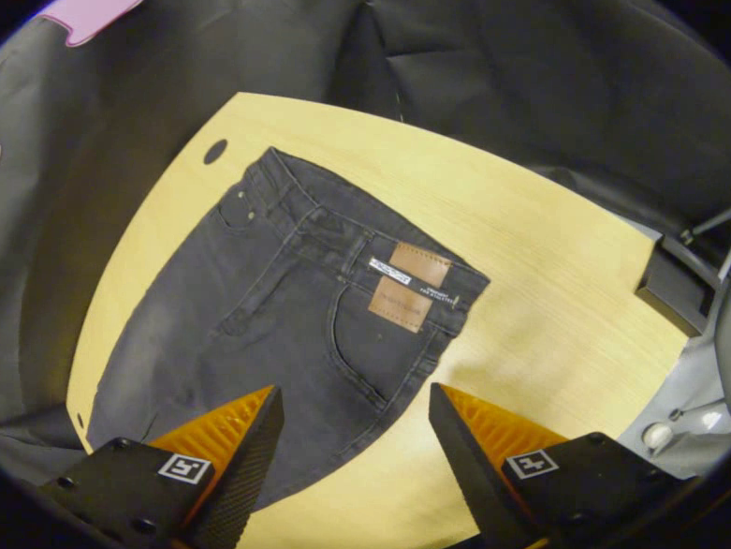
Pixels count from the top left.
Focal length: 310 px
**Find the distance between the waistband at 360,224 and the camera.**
23.6 centimeters.

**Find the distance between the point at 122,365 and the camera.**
30.5 centimeters.

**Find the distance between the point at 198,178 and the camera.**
39.4 centimeters.

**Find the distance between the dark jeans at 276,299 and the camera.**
25.1 centimeters.

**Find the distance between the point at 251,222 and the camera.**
29.0 centimeters.

